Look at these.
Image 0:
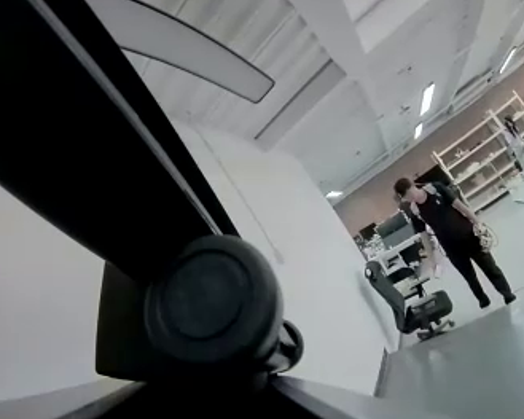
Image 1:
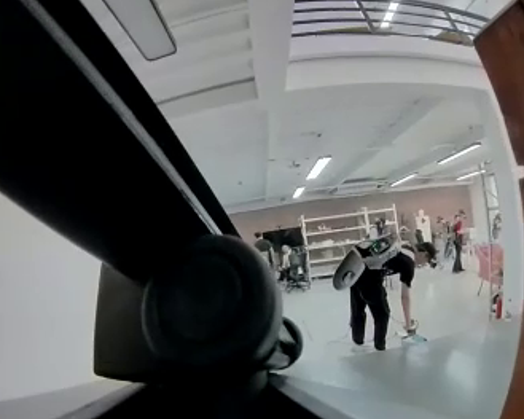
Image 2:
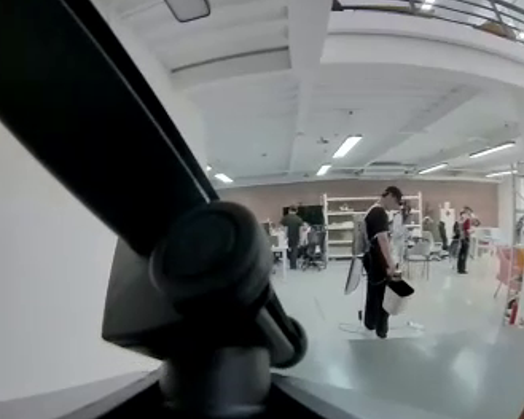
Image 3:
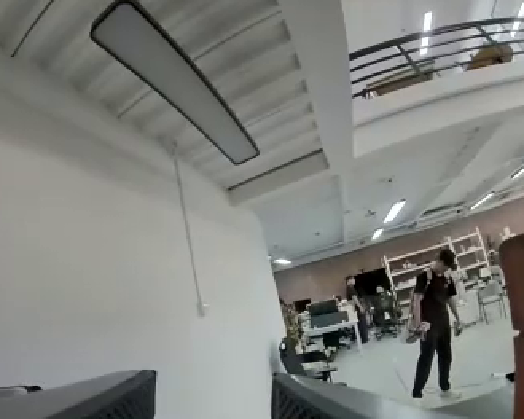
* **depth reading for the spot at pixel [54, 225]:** 2.4 ft.
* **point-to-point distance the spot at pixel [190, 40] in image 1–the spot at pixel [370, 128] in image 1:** 9.6 ft.
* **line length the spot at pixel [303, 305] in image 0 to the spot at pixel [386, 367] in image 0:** 4.1 ft.
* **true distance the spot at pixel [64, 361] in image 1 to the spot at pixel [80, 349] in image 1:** 0.4 ft.
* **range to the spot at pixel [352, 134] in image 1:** 12.4 ft.
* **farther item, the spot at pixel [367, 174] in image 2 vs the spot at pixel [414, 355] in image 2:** The spot at pixel [367, 174] in image 2.
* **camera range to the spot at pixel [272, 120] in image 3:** 6.4 ft.
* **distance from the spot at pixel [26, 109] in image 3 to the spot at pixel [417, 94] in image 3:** 9.6 ft.
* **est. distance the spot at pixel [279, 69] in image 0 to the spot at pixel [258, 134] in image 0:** 2.7 ft.
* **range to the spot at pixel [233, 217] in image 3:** 8.7 ft.
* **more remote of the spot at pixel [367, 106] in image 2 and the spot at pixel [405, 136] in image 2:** The spot at pixel [405, 136] in image 2.
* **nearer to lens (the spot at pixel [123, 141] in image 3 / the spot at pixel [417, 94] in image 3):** The spot at pixel [123, 141] in image 3.
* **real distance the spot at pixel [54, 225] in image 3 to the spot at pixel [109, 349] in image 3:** 1.8 ft.
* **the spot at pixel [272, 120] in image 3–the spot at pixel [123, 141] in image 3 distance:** 3.7 ft.
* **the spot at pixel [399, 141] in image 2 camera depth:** 14.1 ft.
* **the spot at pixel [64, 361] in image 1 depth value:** 2.3 ft.
